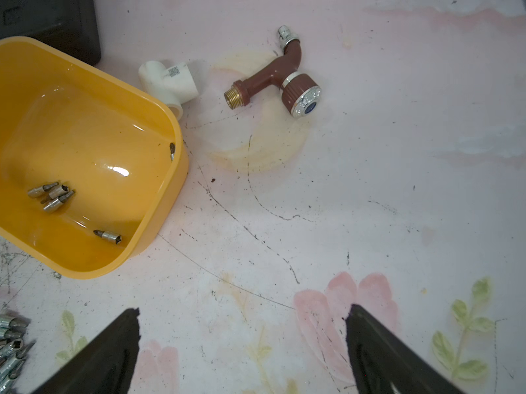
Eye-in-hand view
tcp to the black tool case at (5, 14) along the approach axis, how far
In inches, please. 8.9
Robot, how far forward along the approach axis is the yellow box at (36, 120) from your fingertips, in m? 0.223
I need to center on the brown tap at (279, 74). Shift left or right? right
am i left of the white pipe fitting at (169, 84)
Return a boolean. False
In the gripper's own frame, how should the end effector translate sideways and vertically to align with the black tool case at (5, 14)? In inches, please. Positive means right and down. (-10.0, -5.6)
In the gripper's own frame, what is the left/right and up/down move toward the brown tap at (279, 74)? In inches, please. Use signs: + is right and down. (1.6, -3.4)
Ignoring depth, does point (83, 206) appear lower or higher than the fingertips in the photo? Higher
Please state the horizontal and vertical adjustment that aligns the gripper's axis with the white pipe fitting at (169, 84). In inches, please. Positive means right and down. (-3.1, -3.1)
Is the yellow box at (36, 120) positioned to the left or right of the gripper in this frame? left
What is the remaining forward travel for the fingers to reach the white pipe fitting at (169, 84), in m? 0.203
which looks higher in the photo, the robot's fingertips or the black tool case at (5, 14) The black tool case at (5, 14)
